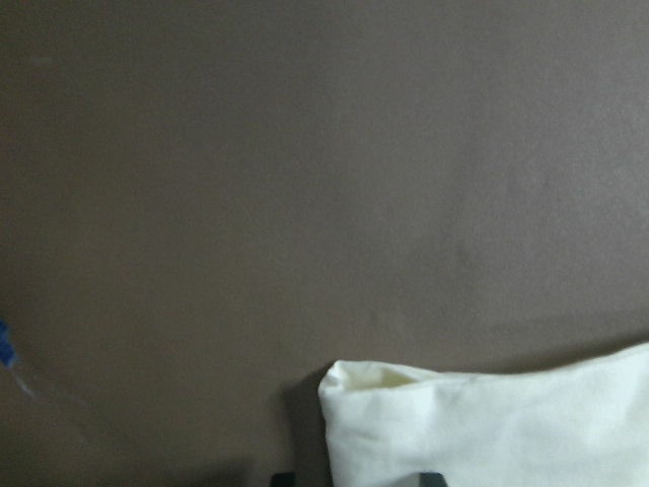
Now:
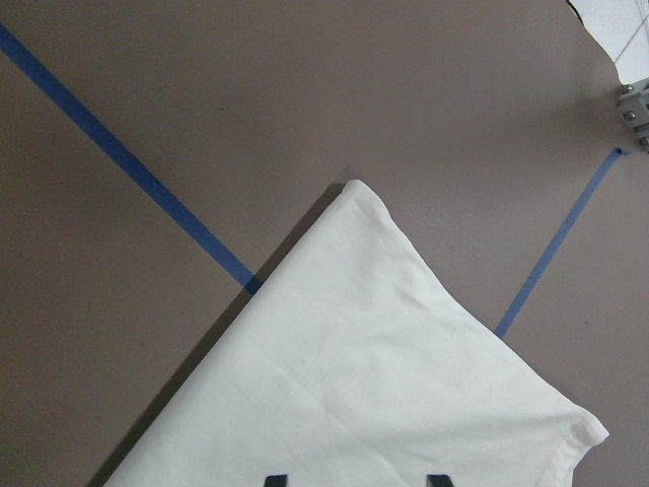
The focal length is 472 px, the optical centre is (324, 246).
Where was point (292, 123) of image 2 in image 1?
out of view
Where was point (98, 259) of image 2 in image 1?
out of view
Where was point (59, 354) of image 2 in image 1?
out of view
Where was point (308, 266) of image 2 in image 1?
out of view
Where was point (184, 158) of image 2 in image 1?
out of view
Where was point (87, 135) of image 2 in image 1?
out of view
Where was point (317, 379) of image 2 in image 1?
out of view
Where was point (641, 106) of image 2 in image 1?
out of view
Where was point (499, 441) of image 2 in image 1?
out of view
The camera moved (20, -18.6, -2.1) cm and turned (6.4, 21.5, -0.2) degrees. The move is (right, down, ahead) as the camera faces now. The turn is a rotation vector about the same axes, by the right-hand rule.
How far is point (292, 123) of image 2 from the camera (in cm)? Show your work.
Match in image 1: out of view, so can't triangulate
Depth by eye ≈ 31.3 cm
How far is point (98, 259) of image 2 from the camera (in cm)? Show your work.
Match in image 1: out of view, so can't triangulate
Depth by eye ≈ 25.7 cm
